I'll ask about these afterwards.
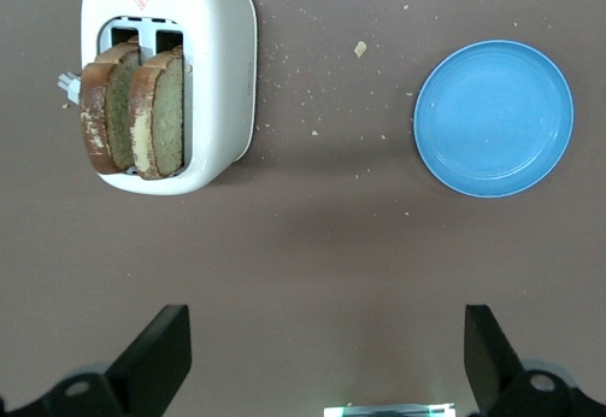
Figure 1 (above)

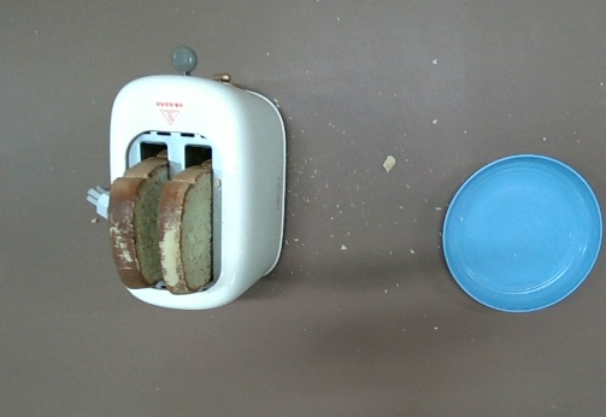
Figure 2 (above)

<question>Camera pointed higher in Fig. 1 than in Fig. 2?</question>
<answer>No.</answer>
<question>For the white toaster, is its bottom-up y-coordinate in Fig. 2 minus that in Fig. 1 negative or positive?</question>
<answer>Negative.</answer>
